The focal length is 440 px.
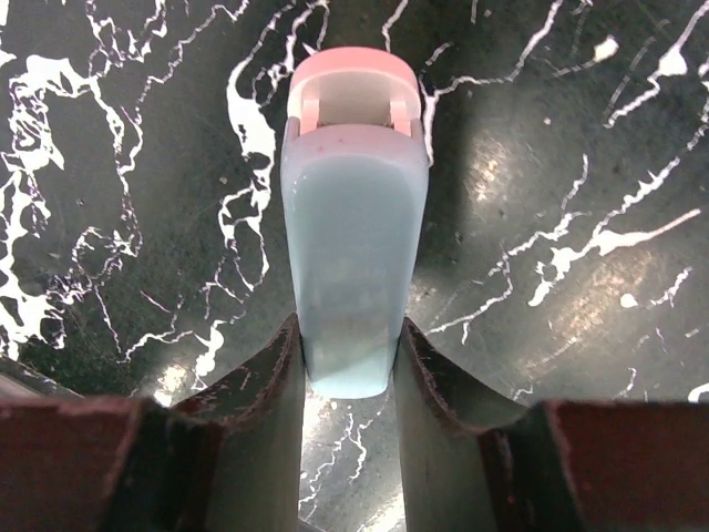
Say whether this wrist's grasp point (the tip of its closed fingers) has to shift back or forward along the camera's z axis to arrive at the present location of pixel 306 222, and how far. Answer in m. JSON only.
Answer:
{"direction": "back", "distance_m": 0.059}

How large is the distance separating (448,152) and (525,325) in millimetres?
77

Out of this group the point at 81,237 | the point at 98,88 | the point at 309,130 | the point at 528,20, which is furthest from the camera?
the point at 81,237

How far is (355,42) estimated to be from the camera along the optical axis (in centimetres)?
14.6

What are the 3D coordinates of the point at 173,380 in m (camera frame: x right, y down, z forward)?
(-0.093, 0.055, 0.216)

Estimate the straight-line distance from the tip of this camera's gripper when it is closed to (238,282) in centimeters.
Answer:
6.6

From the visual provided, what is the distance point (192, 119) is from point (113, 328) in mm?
112

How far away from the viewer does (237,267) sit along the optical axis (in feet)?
0.610

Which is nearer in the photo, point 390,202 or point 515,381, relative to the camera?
point 390,202

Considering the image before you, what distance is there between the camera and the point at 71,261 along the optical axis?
19.8cm

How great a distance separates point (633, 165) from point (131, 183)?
0.627 feet

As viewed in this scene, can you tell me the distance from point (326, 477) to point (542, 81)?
0.205 metres

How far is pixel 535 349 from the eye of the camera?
0.590 ft

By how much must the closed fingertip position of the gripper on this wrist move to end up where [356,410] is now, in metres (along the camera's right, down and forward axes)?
(0.000, 0.047, 0.057)

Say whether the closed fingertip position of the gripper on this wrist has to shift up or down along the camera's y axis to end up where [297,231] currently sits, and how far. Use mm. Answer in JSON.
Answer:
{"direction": "up", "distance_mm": 28}

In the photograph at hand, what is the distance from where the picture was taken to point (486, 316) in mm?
177

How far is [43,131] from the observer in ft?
0.575

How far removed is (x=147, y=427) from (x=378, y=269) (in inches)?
2.76

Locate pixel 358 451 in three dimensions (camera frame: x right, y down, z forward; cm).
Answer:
(0.0, 9.0, 21.6)

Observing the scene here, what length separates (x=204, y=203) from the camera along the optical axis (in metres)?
0.177

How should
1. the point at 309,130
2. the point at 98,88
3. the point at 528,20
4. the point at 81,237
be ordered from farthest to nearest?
the point at 81,237
the point at 98,88
the point at 528,20
the point at 309,130

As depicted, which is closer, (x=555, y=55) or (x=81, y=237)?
(x=555, y=55)

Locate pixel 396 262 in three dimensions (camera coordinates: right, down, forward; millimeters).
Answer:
(9, -2, 101)

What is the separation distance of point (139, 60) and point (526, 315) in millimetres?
178

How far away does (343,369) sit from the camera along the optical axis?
13.3 cm

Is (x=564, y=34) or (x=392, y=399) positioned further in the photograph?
(x=392, y=399)

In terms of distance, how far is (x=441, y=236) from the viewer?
167 millimetres
